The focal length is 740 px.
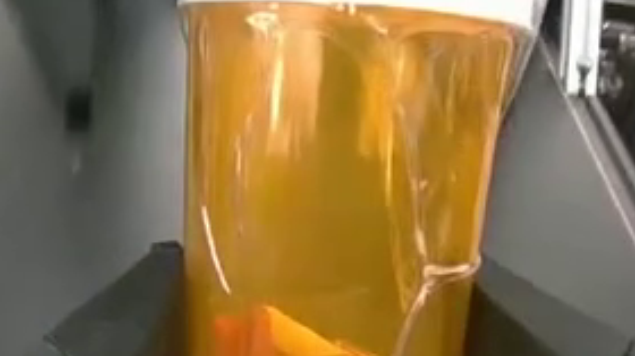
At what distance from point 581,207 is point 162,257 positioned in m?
0.36

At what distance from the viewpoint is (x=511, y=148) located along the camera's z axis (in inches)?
17.59

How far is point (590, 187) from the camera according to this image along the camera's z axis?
432mm

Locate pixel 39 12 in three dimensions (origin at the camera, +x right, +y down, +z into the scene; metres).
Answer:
(-0.038, -0.023, 0.097)

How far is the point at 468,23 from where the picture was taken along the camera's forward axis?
8.3 centimetres

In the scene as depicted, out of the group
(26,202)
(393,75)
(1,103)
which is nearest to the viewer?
(393,75)

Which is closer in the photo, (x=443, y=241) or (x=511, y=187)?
(x=443, y=241)

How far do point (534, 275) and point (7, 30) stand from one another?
34.3 centimetres

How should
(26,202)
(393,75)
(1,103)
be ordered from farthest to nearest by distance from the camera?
(1,103), (26,202), (393,75)

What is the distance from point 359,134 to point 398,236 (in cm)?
1.3

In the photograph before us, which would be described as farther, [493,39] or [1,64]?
[1,64]

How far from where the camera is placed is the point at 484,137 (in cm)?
9.2

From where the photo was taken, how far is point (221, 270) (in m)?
0.09

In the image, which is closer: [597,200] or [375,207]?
[375,207]

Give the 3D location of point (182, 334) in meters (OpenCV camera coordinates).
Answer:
(-0.017, 0.020, 0.091)

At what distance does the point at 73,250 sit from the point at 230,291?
26.1 cm

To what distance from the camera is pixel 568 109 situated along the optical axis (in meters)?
0.49

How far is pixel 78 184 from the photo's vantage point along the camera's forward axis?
360 millimetres

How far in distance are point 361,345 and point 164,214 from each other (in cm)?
28.1

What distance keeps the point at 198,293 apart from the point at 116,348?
22 millimetres

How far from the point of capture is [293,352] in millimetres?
87

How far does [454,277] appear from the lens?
3.59 inches

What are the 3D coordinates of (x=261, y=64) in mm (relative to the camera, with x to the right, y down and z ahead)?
(-6, -13, 82)
